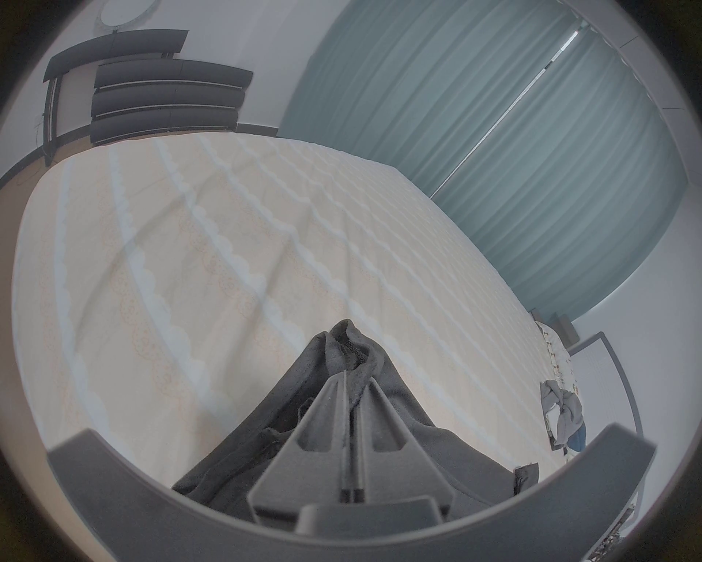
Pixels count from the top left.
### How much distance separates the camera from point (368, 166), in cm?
About 67.5 centimeters

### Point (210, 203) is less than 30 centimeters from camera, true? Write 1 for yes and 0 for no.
1

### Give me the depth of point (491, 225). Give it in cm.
About 113.7 centimeters

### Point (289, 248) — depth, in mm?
About 205 millimeters

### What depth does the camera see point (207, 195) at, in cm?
About 18.3 centimeters

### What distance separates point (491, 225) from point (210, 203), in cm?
About 154.9 centimeters

